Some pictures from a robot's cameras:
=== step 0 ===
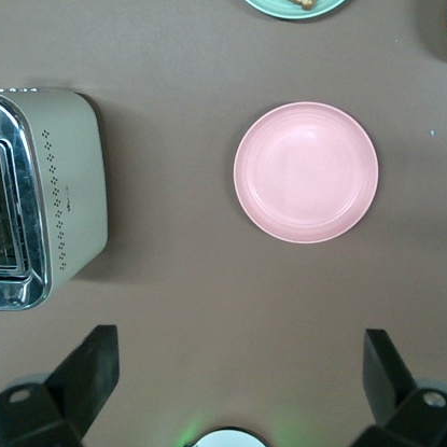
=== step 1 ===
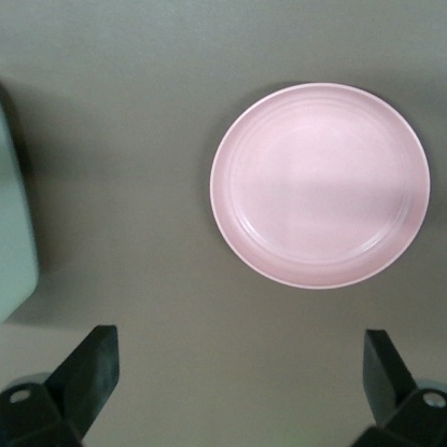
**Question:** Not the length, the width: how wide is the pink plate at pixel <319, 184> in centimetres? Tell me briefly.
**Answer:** In reality, the pink plate at pixel <319, 184> is 20.1 cm wide.

